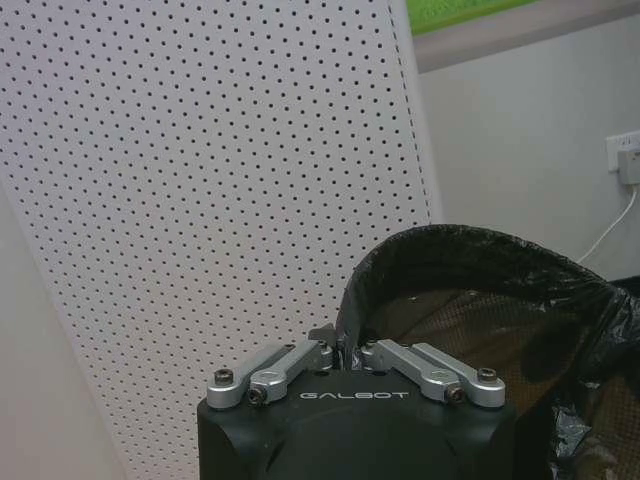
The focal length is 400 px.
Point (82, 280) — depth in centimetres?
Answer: 52 centimetres
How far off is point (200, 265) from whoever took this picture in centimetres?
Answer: 51 centimetres
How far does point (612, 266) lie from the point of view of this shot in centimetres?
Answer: 104 centimetres
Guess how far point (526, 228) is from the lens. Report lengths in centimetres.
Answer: 103 centimetres
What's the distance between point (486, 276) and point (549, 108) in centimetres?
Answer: 88 centimetres
